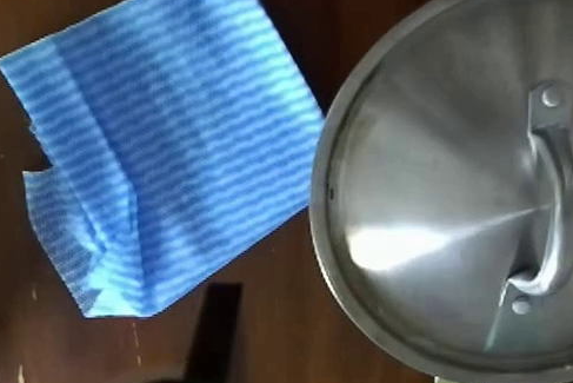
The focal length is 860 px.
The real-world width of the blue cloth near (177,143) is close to 16.0 cm.
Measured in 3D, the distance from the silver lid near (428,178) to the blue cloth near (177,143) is 13.6 cm.
